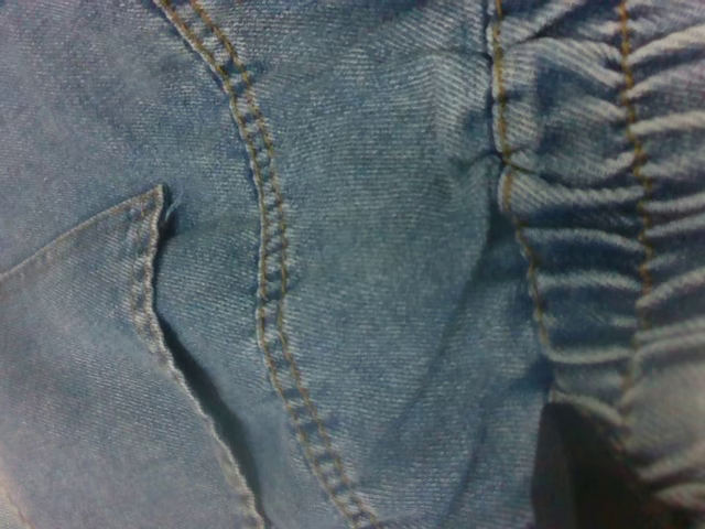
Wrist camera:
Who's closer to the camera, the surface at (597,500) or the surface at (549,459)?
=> The surface at (597,500)
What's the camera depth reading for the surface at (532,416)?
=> 12.8 cm
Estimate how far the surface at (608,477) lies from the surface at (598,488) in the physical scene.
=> 0.4 cm
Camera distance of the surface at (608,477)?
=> 9.8 cm
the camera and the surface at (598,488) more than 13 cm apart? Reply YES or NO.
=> NO
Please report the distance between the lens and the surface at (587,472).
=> 9.9 cm
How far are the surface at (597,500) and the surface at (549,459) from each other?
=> 2.2 cm
